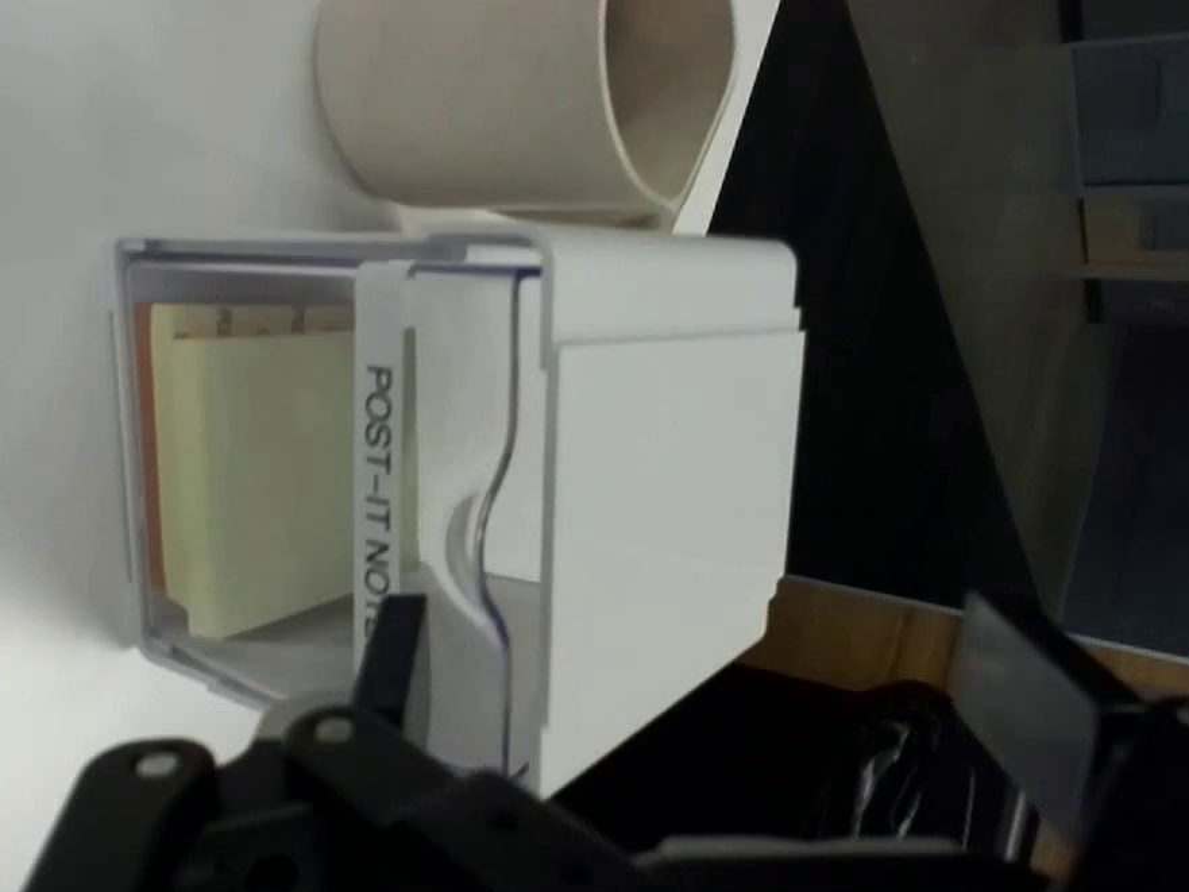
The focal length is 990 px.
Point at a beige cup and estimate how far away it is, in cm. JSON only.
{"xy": [516, 105], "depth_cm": 25.4}
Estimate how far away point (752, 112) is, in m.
2.161
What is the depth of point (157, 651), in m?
0.270
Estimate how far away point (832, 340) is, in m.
2.775
